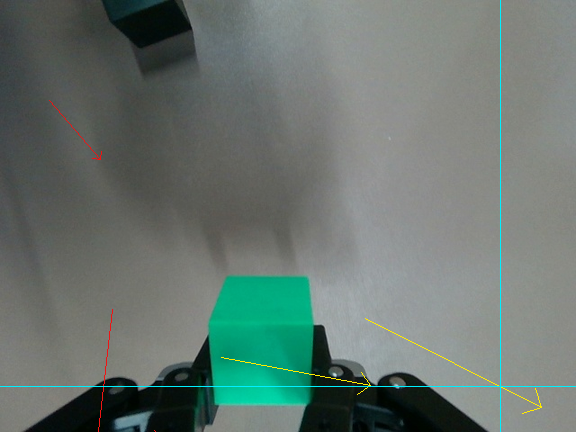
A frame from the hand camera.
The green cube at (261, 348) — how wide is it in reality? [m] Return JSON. {"answer_m": 0.034}
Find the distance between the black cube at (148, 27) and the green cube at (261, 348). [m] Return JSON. {"answer_m": 0.179}
